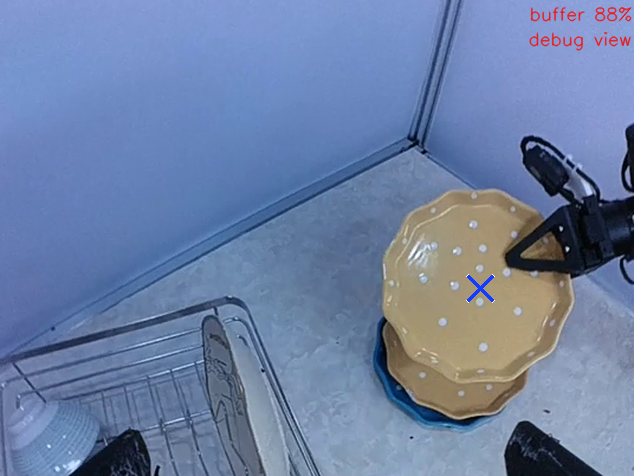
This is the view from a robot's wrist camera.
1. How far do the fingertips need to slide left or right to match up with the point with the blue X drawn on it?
15.7 cm right
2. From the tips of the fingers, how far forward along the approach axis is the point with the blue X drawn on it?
about 27.1 cm
